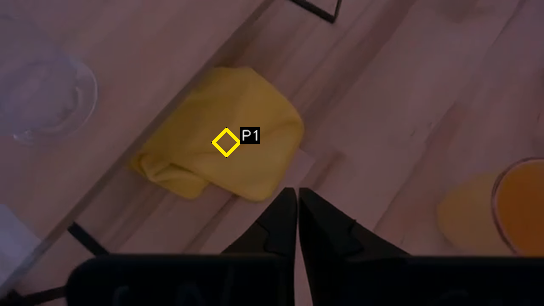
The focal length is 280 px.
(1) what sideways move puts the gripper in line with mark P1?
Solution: Left 6.5 cm
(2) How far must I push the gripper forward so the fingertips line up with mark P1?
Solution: Approximately 20.3 cm
